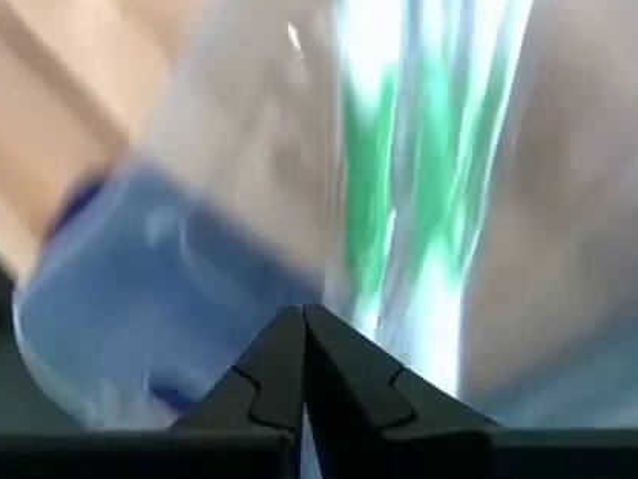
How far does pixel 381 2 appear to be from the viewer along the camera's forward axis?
16.8cm

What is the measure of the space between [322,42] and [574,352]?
0.145 meters

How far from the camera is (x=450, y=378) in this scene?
0.206 m

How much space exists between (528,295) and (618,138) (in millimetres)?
60

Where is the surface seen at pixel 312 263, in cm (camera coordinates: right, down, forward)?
(-0.3, 0.9, 20.0)

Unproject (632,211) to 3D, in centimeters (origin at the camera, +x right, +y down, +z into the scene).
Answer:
(10.2, -0.9, 17.5)

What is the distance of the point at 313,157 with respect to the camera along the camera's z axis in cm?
18.8

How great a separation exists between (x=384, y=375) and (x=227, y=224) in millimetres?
139

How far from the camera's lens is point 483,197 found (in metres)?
0.183

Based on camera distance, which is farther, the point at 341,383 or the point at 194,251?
the point at 194,251

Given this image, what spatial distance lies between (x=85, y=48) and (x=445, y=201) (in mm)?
153

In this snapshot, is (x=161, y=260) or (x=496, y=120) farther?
(x=161, y=260)

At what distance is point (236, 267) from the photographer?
207 millimetres

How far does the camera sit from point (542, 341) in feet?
0.639

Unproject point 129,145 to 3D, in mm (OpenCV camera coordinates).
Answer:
(-79, -39, 199)

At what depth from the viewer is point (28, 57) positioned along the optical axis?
19.5cm

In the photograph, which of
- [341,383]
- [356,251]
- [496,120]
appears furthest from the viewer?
[356,251]

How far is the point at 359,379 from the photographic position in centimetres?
7.1

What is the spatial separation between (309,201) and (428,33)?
71mm

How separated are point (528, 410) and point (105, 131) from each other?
0.205 metres

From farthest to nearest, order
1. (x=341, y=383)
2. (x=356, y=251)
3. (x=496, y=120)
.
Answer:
(x=356, y=251) > (x=496, y=120) > (x=341, y=383)

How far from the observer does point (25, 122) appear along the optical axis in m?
0.205

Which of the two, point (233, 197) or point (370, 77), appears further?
point (233, 197)
